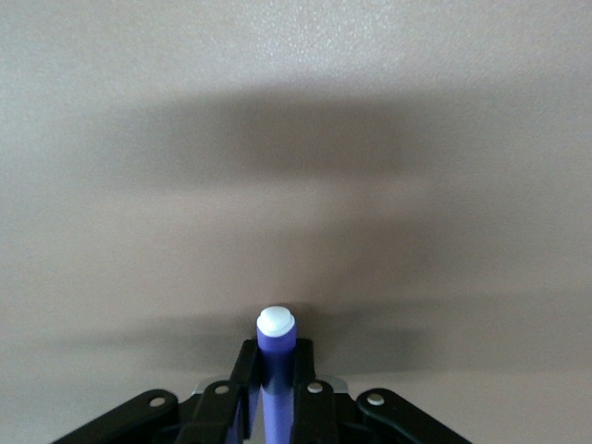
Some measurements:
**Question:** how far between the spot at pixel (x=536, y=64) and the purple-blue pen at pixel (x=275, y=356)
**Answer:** 5.3 in

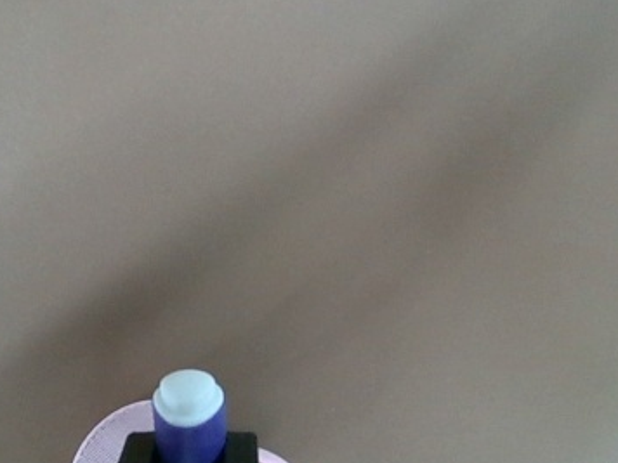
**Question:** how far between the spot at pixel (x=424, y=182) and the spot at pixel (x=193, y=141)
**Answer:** 6.4 in

